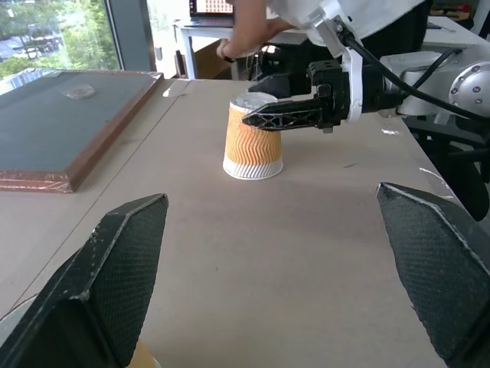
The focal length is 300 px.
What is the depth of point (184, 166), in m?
0.38
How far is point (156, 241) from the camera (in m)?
0.09
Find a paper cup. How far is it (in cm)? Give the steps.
Location: (253, 149)
Edges: (253, 93), (253, 179)
Size in pixels = 179 − 93 = 86 px
Physical size ≈ 9.8 cm
Distance = focal length × physical size / size in pixels = 300 × 9.8 / 86 = 34.2 cm
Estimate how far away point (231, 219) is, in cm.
30.3
